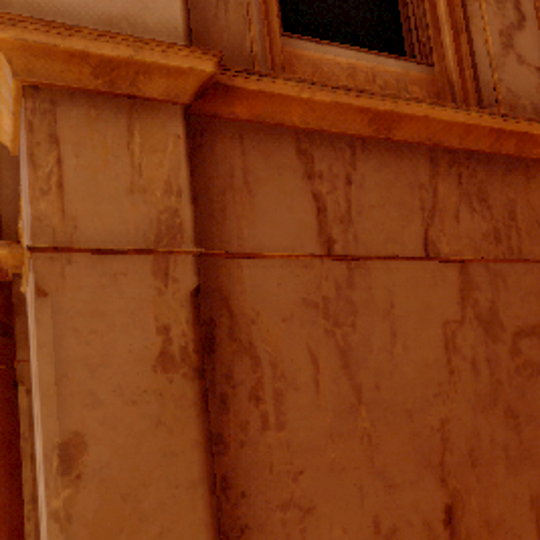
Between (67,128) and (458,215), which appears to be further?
(458,215)

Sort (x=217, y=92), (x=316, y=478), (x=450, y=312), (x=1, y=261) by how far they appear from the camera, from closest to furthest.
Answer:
(x=316, y=478) < (x=217, y=92) < (x=450, y=312) < (x=1, y=261)

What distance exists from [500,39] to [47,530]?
13.3ft

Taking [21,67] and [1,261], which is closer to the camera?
[21,67]

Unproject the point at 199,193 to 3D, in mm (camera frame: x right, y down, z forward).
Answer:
(-321, -360, 3341)

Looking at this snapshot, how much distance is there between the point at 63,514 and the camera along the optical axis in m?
2.57

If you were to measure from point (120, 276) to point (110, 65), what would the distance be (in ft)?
3.06

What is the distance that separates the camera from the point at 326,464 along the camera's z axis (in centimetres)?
316

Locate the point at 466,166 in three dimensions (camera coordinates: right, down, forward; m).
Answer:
(1.26, -0.64, 4.03)

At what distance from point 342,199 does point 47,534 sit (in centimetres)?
217

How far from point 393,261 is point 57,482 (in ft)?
6.68

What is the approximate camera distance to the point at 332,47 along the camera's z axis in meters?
4.24

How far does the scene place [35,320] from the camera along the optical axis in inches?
110

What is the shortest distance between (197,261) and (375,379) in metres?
1.13

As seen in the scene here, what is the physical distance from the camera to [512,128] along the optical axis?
13.4 feet

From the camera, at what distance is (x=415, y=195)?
12.6ft

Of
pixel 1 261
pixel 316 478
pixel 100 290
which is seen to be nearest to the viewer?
pixel 100 290

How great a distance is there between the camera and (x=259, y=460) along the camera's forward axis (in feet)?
10.0

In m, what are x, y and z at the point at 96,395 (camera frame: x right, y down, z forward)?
(-0.68, 0.52, 2.73)

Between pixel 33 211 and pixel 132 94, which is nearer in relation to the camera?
pixel 33 211

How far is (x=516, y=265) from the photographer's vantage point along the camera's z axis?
3.97 metres

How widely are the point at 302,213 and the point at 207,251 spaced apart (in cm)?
59

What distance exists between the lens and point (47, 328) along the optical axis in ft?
9.08
